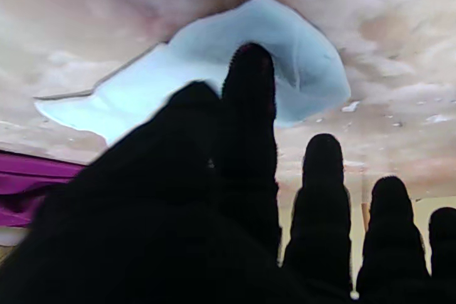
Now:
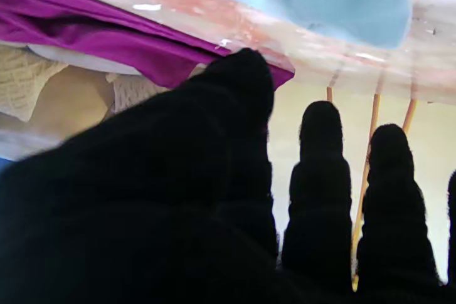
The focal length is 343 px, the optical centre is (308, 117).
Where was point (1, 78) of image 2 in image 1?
out of view
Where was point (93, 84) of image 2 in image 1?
hidden
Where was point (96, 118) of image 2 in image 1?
hidden
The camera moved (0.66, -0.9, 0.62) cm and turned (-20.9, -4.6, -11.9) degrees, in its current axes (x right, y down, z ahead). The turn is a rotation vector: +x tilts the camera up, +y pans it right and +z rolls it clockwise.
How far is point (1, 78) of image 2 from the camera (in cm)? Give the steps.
Same point in image 1: out of view, so can't triangulate
Estimated depth ~ 88.8 cm
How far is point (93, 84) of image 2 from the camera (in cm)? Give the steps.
Same point in image 1: hidden, so can't triangulate
Estimated depth ~ 86.8 cm
